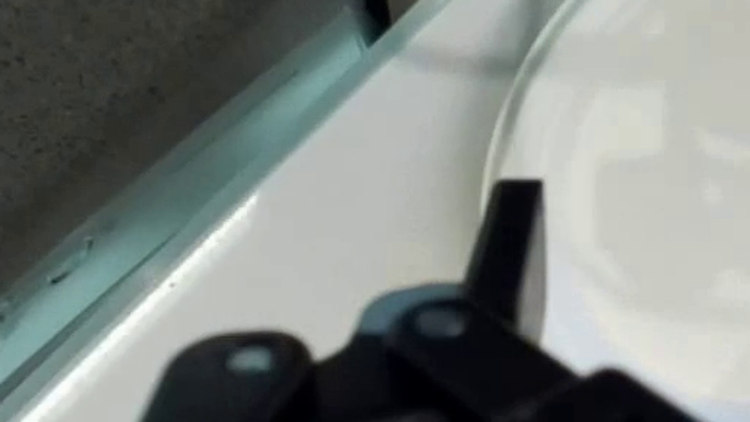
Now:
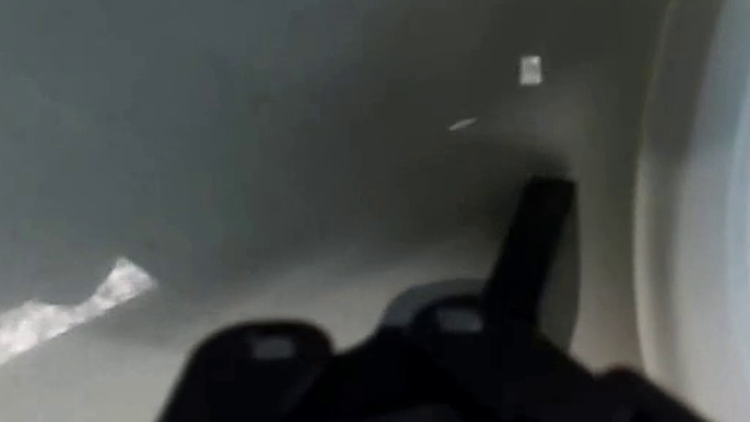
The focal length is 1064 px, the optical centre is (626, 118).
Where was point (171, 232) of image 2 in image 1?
hidden
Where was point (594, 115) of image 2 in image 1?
hidden
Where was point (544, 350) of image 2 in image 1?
on the gripper
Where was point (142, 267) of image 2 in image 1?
hidden
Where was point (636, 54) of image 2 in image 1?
hidden
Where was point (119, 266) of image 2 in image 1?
hidden
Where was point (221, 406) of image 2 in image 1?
on the gripper
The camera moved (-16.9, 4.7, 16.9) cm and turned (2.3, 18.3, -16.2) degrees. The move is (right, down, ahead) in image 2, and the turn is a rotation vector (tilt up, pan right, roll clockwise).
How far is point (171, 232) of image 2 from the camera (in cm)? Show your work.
Same point in image 1: hidden, so can't triangulate
Depth by eye ≈ 13.6 cm
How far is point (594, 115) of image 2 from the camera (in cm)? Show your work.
Same point in image 1: hidden, so can't triangulate
Depth by eye ≈ 15.8 cm
